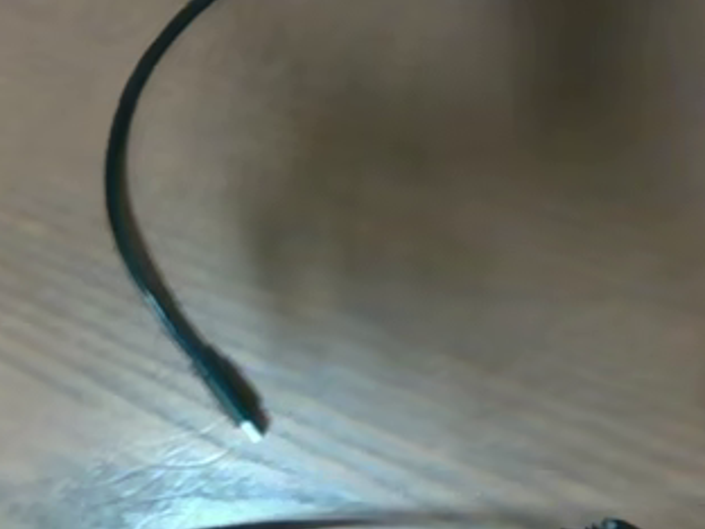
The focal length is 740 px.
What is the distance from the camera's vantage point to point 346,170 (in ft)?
0.752

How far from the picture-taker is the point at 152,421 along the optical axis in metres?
0.225

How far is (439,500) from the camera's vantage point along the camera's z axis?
0.733ft

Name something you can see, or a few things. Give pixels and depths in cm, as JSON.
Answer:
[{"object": "small plug", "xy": [236, 412], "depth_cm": 22.5}]

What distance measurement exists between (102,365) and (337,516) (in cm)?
8.8

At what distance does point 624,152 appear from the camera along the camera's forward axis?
0.229 metres

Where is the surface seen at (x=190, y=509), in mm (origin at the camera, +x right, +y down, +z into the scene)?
(-51, 77, 223)

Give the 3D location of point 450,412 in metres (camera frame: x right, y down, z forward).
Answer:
(0.028, 0.044, 0.225)

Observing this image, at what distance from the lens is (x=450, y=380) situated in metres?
0.225

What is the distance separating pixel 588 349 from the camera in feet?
0.741

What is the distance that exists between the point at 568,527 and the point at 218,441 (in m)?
0.106

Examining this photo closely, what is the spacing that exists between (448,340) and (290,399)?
51mm

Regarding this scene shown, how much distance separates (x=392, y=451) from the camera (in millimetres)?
224

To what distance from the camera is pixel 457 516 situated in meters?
0.223

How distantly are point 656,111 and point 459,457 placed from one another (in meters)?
0.114
